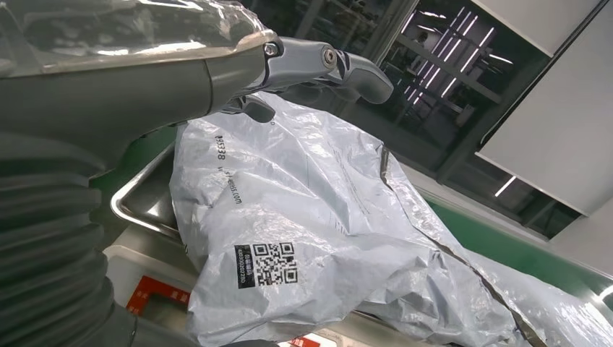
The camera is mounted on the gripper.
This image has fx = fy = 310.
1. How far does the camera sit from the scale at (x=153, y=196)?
approximately 0.27 metres
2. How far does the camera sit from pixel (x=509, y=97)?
approximately 2.49 metres
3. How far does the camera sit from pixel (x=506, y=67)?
approximately 2.44 metres
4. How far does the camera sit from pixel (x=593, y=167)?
approximately 2.60 metres
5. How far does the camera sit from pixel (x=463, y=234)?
approximately 1.10 metres
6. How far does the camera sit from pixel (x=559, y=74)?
approximately 2.36 metres
